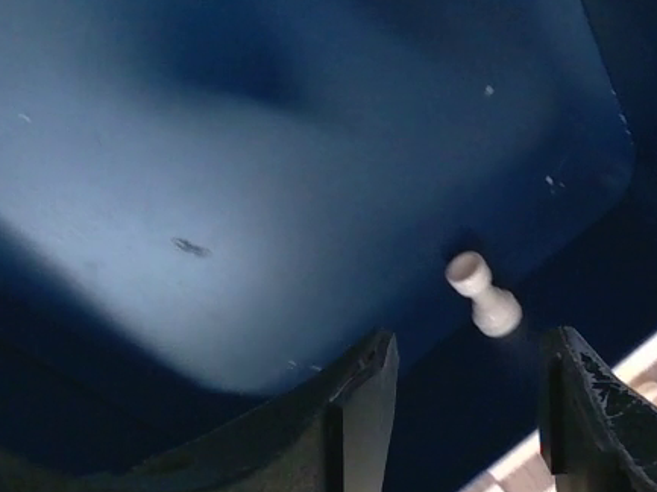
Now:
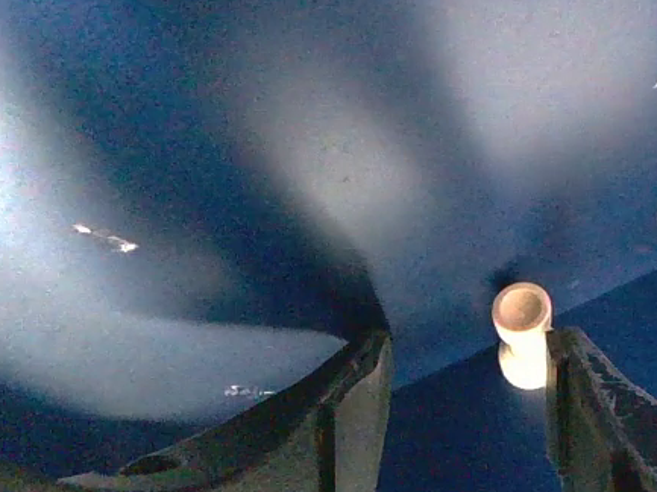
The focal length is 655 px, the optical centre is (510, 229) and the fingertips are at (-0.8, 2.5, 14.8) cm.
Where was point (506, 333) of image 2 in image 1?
[458, 286]
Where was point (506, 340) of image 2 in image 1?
[465, 294]
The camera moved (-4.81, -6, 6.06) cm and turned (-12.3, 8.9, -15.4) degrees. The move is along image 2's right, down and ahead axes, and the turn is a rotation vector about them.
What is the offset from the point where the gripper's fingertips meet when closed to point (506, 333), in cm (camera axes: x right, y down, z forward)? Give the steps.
Same point in image 1: (458, 286)
Lens distortion: small
With the camera's turn undone = (458, 286) rotated by (12.3, -8.9, 15.4) degrees = (359, 115)
Shift in y = 115 - 333 = -218 px
Pixels from centre = 115 - 229 = -114 px
Depth = (focal length · move down - pixels from centre · move ahead) / shift = (655 · (-6) - (-114) · 6.06) / (-218) = (-3930 - (-690.84)) / (-218) = -3239.16 / (-218) = 14.9 cm
Right of the camera = (x - centre x) · depth / focal length = (506 - 510) · 14.9 / 655 = -0.1 cm
Down from the camera = (y - centre y) · depth / focal length = (333 - 229) · 14.9 / 655 = 2.4 cm
From the fingertips = (right, down, depth) - fingertips = (-0.1, 2.4, 14.9) - (-0.8, 2.5, 14.8) = (0.7, -0.1, 0.1) cm
Between the fingers? yes
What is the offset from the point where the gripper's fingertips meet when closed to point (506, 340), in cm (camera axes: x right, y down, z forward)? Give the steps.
Same point in image 1: (465, 294)
Lens distortion: small
With the camera's turn undone = (465, 294) rotated by (12.3, -8.9, 15.4) degrees = (364, 125)
Shift in y = 125 - 340 = -215 px
Pixels from centre = 125 - 229 = -104 px
Depth = (focal length · move down - pixels from centre · move ahead) / shift = (655 · (-6) - (-104) · 6.06) / (-215) = (-3930 - (-630.24)) / (-215) = -3299.76 / (-215) = 15.3 cm
Right of the camera = (x - centre x) · depth / focal length = (506 - 510) · 15.3 / 655 = -0.1 cm
Down from the camera = (y - centre y) · depth / focal length = (340 - 229) · 15.3 / 655 = 2.6 cm
From the fingertips = (right, down, depth) - fingertips = (-0.1, 2.6, 15.3) - (-0.8, 2.5, 14.8) = (0.7, 0.1, 0.5) cm
Between the fingers? yes
